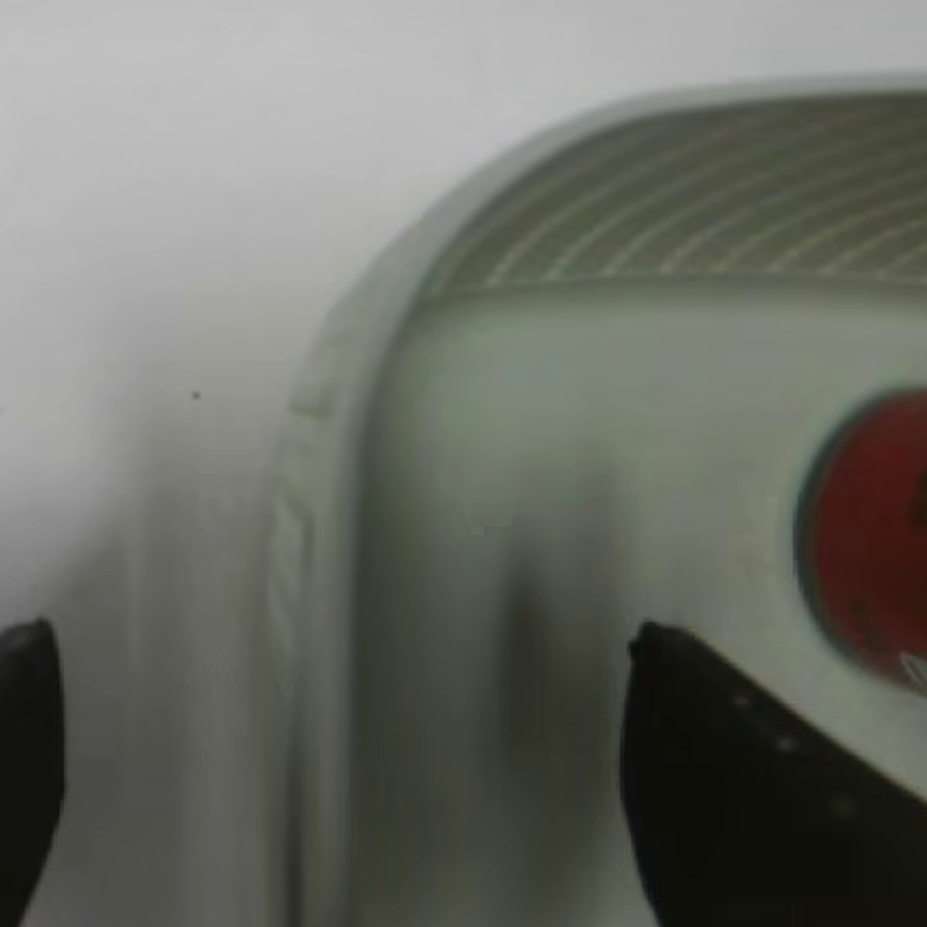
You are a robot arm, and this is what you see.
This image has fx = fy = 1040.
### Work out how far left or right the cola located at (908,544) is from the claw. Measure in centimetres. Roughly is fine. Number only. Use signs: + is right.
9

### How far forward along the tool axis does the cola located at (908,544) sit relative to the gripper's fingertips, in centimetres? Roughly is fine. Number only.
5

